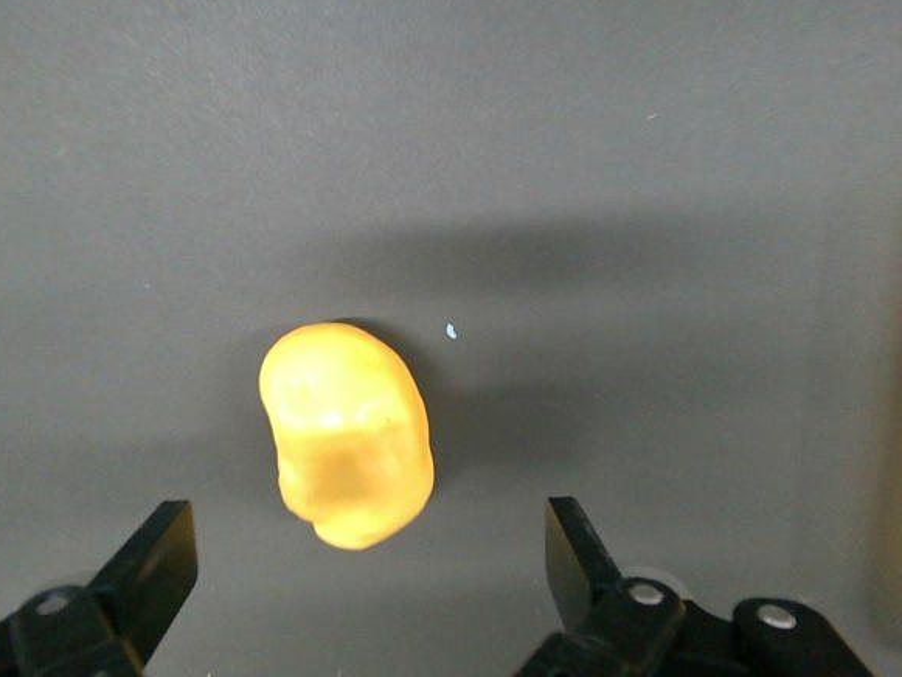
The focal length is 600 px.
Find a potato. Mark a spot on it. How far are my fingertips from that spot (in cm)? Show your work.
Where the fingertips would meet: pixel (372, 538), depth ≈ 16.4 cm
Potato: pixel (346, 429), depth ≈ 22.0 cm
Forward = object depth − fingertip depth = 22.0 − 16.4 = 5.6 cm
Right of the fingertips ≈ -1.3 cm
Down from the fingertips ≈ -1.9 cm
Distance = √(forward² + right² + down²) = √(5.6² + (-1.3)² + (-1.9)²) = 6.1 cm
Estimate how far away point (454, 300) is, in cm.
25.6
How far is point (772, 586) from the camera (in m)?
0.297
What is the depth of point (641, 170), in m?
0.245
